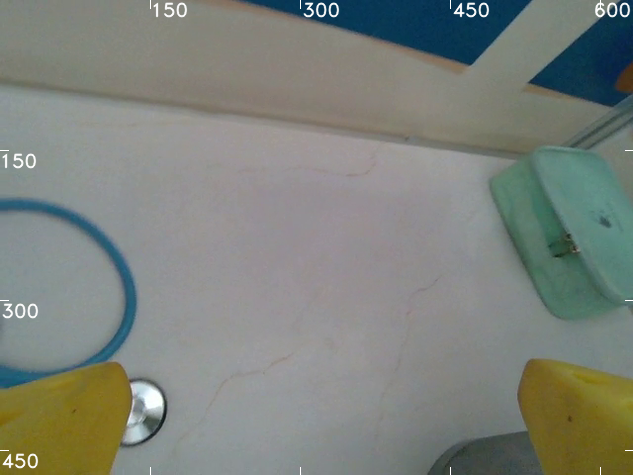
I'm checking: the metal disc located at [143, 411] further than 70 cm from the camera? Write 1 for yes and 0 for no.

0

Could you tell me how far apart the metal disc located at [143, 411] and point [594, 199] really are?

65.9 cm

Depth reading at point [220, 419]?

31.6 cm

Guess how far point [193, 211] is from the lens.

39.0 cm

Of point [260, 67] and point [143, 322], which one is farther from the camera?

point [260, 67]

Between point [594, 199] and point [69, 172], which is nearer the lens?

point [69, 172]

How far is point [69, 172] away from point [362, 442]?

36.6 cm

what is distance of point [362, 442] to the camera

35.7 cm

